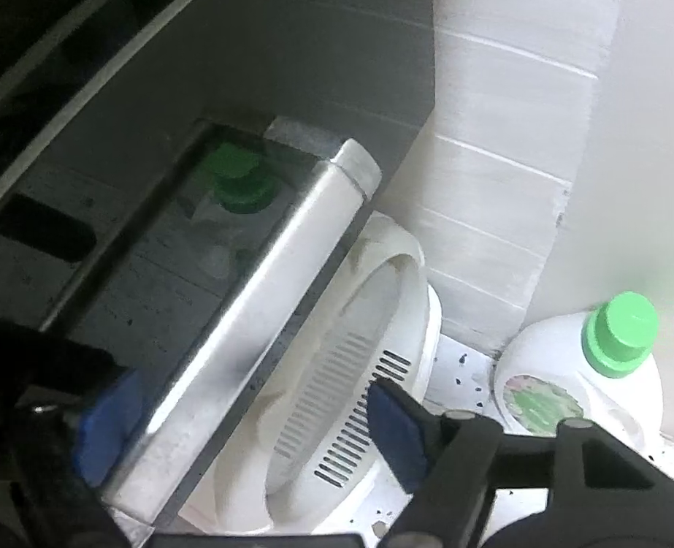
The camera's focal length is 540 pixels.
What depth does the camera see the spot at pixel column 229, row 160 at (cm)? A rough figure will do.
14
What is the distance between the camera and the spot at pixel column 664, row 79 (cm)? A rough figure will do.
25
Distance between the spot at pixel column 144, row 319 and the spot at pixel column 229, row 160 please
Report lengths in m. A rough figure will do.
0.05
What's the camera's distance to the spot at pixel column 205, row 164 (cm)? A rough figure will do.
13
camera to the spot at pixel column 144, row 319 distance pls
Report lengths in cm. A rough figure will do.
12
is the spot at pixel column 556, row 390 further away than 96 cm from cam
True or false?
False.
